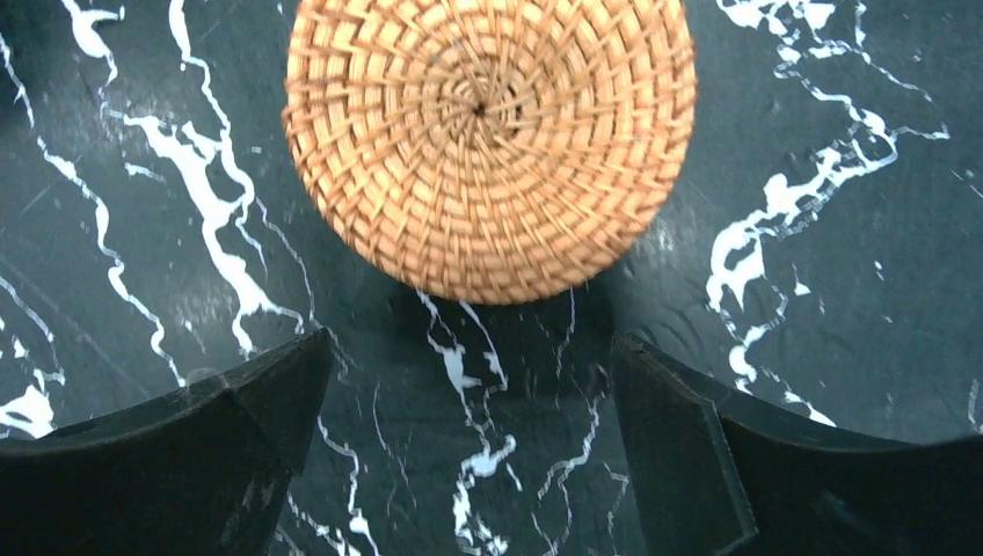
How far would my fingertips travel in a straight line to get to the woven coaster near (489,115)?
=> 2.5 inches
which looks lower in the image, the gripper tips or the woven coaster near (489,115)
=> the gripper tips
